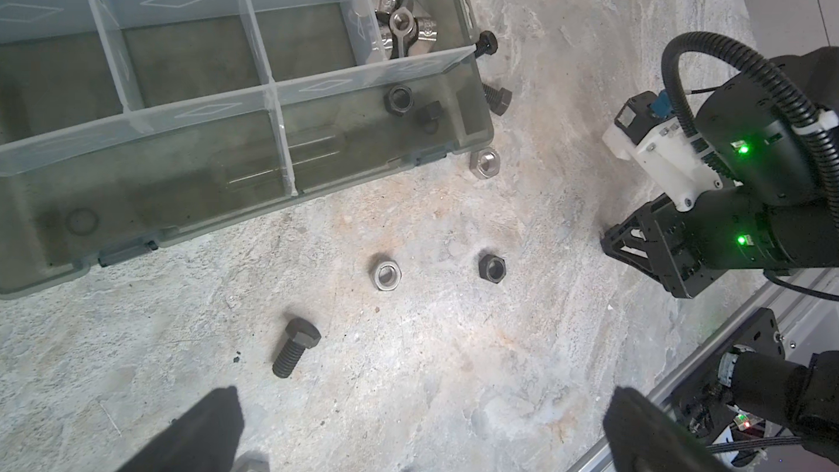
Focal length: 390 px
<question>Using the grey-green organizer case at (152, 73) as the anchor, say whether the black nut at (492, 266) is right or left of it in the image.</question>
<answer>right</answer>
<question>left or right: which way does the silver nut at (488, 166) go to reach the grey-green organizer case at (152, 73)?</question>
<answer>left</answer>
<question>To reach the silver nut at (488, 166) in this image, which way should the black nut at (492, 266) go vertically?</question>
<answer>up</answer>
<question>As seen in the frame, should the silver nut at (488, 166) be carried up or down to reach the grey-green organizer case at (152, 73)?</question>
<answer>up</answer>
